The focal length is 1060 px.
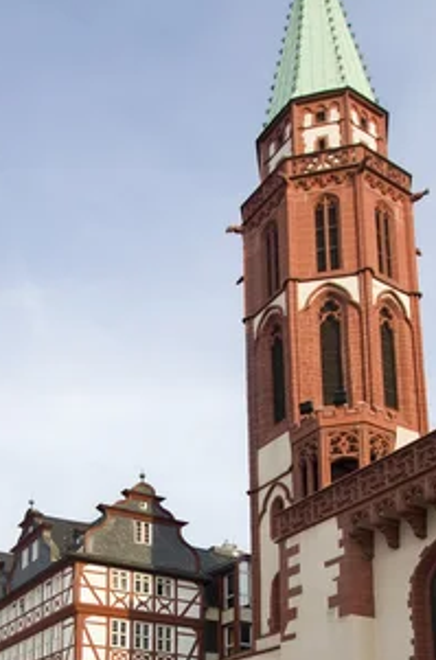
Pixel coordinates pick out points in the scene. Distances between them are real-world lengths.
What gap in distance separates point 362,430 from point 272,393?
195 inches

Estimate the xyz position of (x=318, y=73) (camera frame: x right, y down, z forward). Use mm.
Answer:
(3707, -9417, 40946)

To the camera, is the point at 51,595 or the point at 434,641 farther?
the point at 51,595

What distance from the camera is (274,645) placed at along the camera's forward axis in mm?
31830

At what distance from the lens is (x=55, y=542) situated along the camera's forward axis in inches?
1872

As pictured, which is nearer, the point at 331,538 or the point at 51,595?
the point at 331,538

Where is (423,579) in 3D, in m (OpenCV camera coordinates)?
(4.82, 5.83, 24.59)

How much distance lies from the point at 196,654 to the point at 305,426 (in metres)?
16.3

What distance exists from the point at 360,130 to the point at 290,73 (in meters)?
4.18

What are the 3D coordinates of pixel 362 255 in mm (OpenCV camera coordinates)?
(4771, -2417, 35936)

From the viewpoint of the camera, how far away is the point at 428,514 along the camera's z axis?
24.6m

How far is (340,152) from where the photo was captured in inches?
1488

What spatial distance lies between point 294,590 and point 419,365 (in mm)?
10306

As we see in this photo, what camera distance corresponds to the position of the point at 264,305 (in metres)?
37.7

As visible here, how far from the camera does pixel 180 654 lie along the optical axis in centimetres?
4392

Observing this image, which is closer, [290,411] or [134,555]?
[290,411]

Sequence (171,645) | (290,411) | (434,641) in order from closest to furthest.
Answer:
(434,641) < (290,411) < (171,645)

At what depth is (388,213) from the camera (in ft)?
125

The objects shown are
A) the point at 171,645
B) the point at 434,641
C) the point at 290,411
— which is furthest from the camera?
the point at 171,645

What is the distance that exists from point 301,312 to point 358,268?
2.39m

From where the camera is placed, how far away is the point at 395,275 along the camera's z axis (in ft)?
122

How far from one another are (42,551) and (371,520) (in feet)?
83.6

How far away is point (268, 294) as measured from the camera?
37.8 metres
